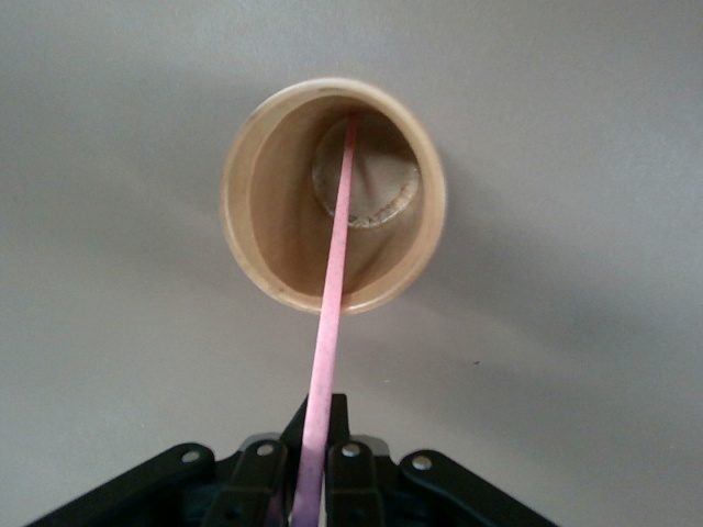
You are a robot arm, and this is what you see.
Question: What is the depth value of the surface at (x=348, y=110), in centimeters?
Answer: around 22.6 centimeters

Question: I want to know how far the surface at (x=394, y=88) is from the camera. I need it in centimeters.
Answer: around 25.3 centimeters

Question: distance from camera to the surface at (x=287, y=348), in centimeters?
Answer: around 31.4 centimeters

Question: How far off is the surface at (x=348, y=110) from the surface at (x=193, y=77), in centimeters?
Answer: around 11.1 centimeters

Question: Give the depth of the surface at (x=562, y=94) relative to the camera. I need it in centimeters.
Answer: around 24.3 centimeters

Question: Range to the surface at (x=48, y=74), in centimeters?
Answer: around 27.4 centimeters

